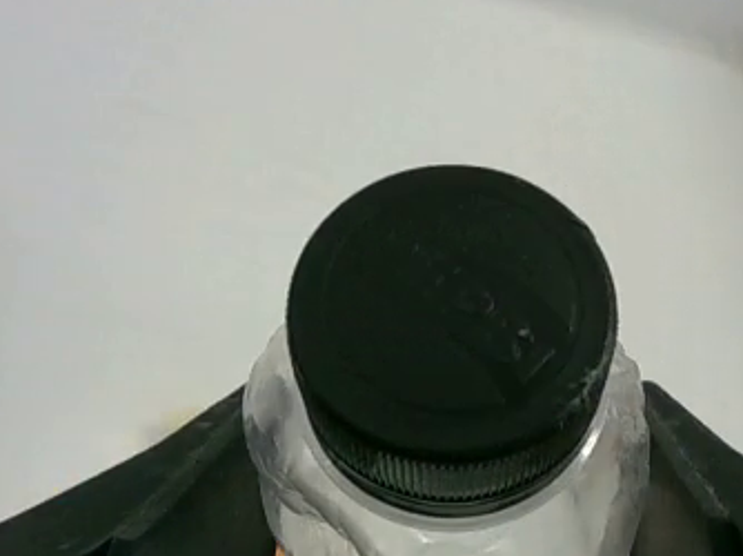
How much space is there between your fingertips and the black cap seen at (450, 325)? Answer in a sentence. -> Measured at the fingertips, my distance to the black cap seen at (450, 325) is 5.4 cm.
